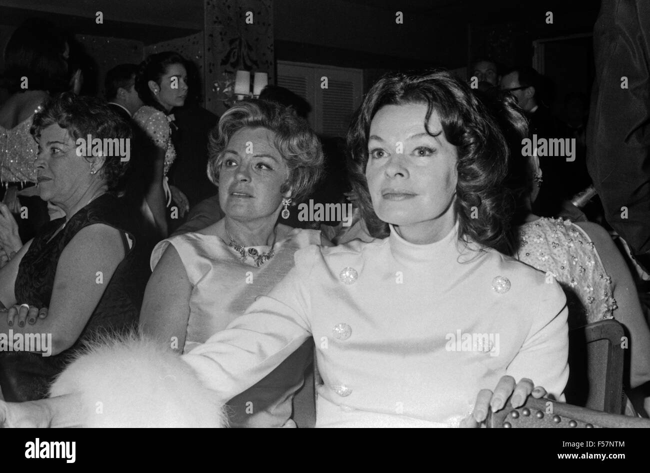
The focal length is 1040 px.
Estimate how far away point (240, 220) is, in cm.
246.9
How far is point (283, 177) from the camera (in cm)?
250.8
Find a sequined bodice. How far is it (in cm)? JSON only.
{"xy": [569, 266], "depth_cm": 238.4}
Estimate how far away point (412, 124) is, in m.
2.02
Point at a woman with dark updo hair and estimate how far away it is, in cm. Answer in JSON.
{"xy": [159, 130], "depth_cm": 328.7}
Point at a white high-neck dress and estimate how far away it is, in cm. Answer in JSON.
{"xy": [398, 331], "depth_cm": 203.2}
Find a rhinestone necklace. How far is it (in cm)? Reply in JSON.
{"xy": [251, 251], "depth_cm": 246.6}
